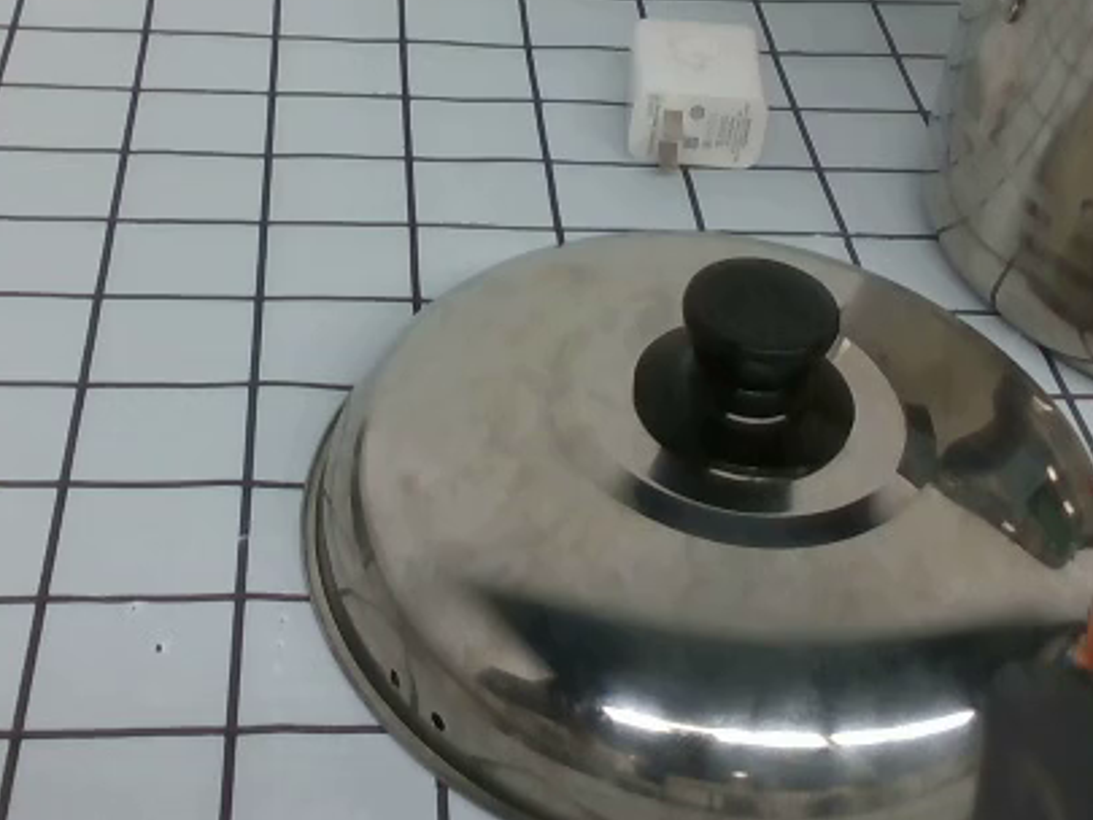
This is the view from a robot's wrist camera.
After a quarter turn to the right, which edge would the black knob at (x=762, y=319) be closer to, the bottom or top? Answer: bottom
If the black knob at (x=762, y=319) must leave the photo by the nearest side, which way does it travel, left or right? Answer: right
